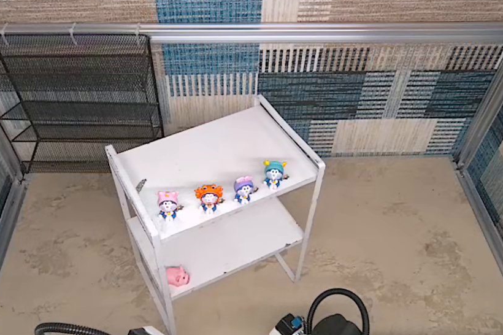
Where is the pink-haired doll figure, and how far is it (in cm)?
(167, 205), 66.4 cm
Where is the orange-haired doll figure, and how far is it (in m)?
(209, 196), 0.671 m
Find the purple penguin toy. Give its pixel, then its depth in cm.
(243, 186), 68.1 cm
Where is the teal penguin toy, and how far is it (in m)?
(274, 171), 0.701 m
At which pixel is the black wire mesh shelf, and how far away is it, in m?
(60, 100), 1.119 m
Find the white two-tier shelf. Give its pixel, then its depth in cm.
(211, 197), 67.2 cm
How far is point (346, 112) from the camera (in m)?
1.17
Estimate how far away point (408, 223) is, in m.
1.12
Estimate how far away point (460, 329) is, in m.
0.94
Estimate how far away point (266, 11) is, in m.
0.95
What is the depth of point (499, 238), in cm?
112.7
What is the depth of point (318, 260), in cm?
104.7
